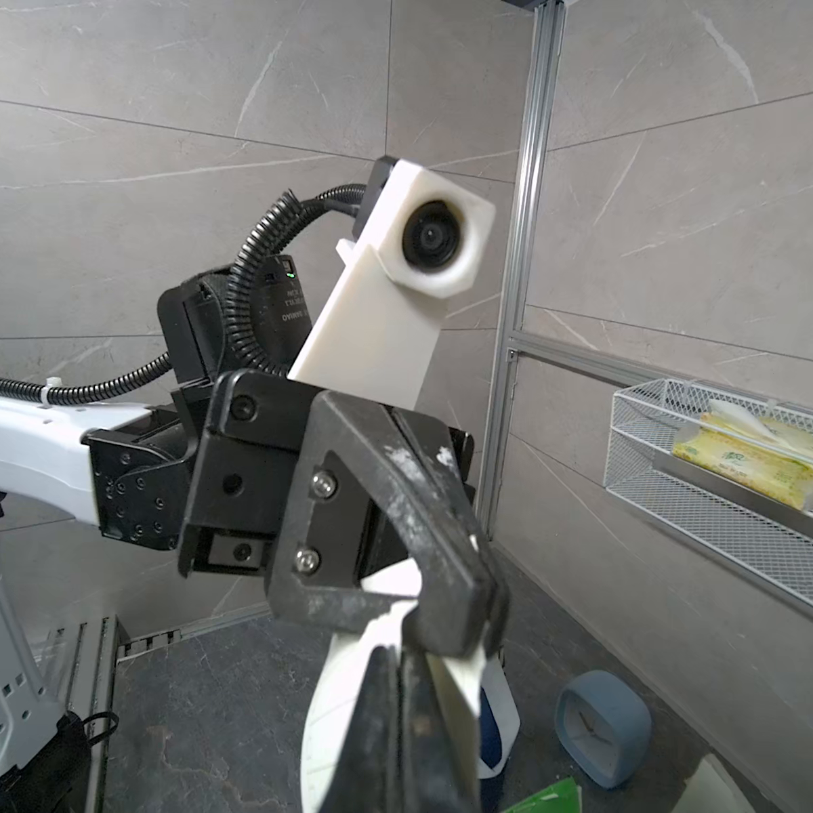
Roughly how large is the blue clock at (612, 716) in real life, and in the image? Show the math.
Actual span ≈ 11.1 cm
Opposite edges: (571, 758), (636, 693)
Span in pixels = √((636 - 571)² + (758 - 693)²) = 92 px
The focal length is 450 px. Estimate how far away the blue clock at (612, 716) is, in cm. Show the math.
Distance from the camera = focal length · actual span / span in pixels = 450 · 11.1 / 92 = 54.3 cm
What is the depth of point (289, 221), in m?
0.18
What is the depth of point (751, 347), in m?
0.55
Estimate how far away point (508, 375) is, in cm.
93.6
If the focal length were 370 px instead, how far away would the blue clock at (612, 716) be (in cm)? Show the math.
Distance from the camera = focal length · actual span / span in pixels = 370 · 11.1 / 92 = 44.6 cm
